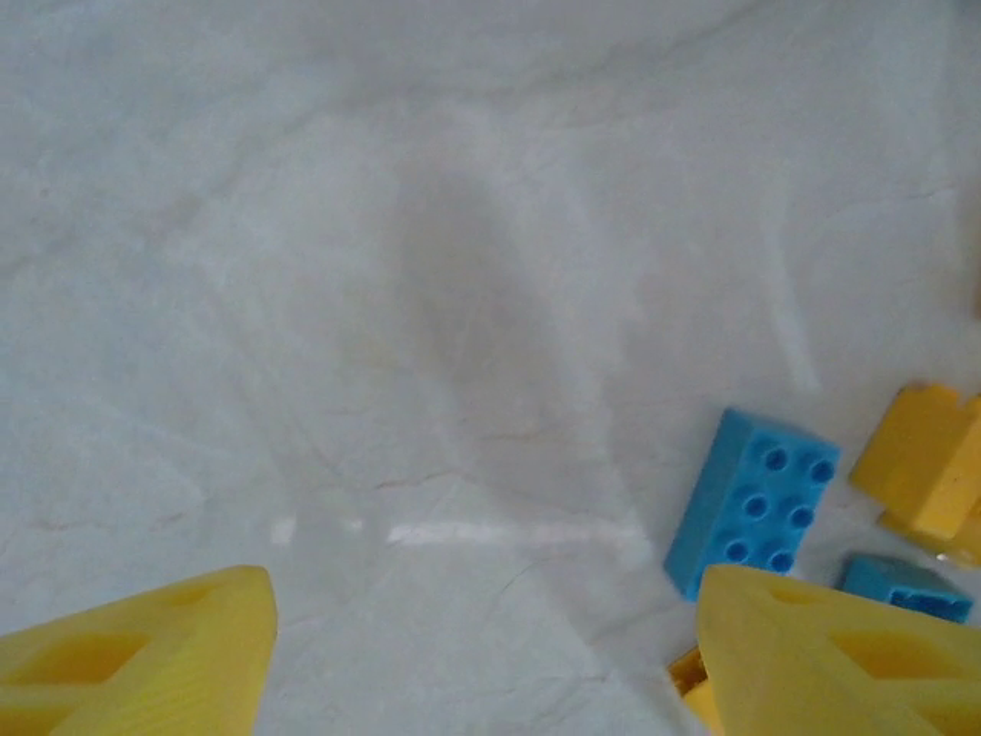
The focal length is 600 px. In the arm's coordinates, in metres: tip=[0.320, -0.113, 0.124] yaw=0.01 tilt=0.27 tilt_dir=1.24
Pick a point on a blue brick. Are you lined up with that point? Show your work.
Blue brick: at (751, 499)
Spot straight below the gripper: (453, 412)
Error right in the image ≈ 0.092 m
Error up in the image ≈ -0.025 m
Image right, in the arm's axes = (cos(yaw), sin(yaw)) = (cos(0.01), sin(0.01)) = (1.000, 0.010)
Image up, in the arm's axes = (-sin(yaw), cos(yaw)) = (-0.010, 1.000)
Move = error right × image right + error up × image up = 0.092 × (1.000, 0.010) + (-0.025) × (-0.010, 1.000) = (0.092, -0.024) m
Target = tip + move = (0.320, -0.113) + (0.092, -0.024) = (0.412, -0.137) m
Length of the move = √(0.092² + (-0.024)²) = 0.095 m
Lined up (within 0.02 m)? 0.095 ≥ 0.02, so no
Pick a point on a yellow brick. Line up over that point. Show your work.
Yellow brick: at (928, 468)
Spot straight below the gripper: (453, 412)
Error right in the image ≈ 0.145 m
Error up in the image ≈ -0.014 m
Image right, in the arm's axes = (cos(yaw), sin(yaw)) = (cos(0.01), sin(0.01)) = (1.000, 0.010)
Image up, in the arm's axes = (-sin(yaw), cos(yaw)) = (-0.010, 1.000)
Move = error right × image right + error up × image up = 0.145 × (1.000, 0.010) + (-0.014) × (-0.010, 1.000) = (0.145, -0.013) m
Target = tip + move = (0.320, -0.113) + (0.145, -0.013) = (0.465, -0.126) m
Length of the move = √(0.145² + (-0.013)²) = 0.146 m
Lined up already (within 0.02 m)? 0.146 ≥ 0.02, so no
